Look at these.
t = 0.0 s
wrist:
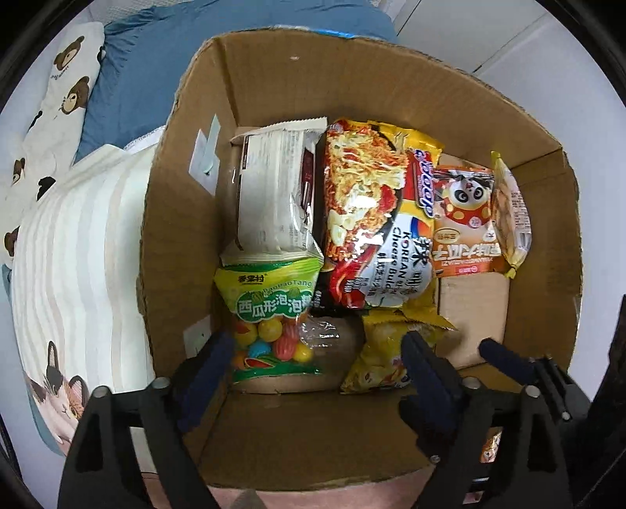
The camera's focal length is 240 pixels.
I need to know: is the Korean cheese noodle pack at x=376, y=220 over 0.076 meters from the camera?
yes
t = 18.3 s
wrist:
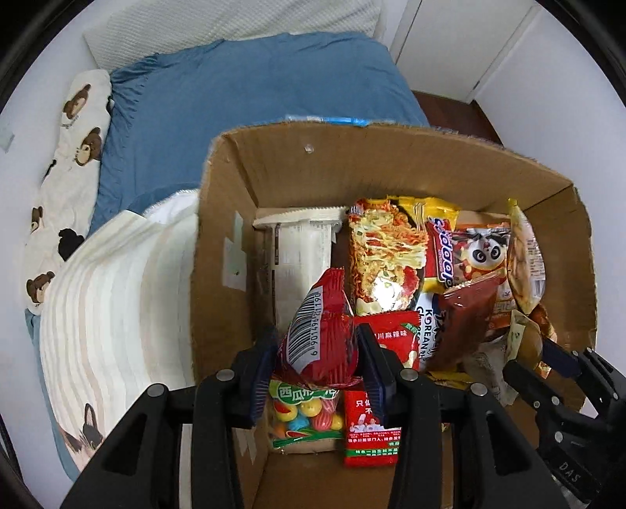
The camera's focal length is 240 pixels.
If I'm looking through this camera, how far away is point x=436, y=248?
0.166 meters
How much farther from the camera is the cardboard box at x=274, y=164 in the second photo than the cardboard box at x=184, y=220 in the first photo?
0.031 meters
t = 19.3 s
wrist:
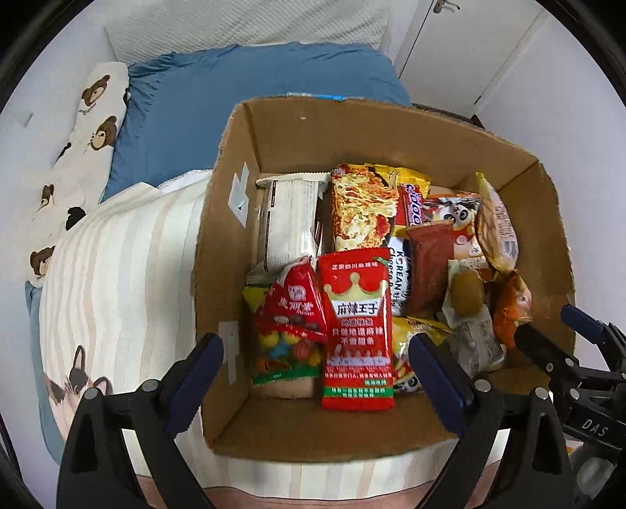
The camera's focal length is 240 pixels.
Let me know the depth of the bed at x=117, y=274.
0.188 meters
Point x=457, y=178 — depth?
0.222 meters
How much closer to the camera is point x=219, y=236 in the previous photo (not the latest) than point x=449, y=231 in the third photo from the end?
0.055 meters
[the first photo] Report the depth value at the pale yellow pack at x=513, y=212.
0.157 meters
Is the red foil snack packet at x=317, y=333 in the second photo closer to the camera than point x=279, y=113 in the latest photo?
yes
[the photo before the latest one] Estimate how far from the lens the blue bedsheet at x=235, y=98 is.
0.603 meters
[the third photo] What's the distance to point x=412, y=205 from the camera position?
0.202 meters
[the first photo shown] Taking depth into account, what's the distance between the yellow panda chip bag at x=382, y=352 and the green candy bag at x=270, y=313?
0.079 meters
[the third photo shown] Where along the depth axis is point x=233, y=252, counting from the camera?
0.171 meters
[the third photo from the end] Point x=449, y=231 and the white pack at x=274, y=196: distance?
0.142 meters
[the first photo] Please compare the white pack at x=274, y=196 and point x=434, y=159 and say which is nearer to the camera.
the white pack at x=274, y=196
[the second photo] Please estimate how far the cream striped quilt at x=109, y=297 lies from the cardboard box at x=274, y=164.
0.188 meters
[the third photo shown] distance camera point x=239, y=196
0.179 meters
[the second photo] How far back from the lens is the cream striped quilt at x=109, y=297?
0.163 meters
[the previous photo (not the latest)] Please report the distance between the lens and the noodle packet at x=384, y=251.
0.166 meters
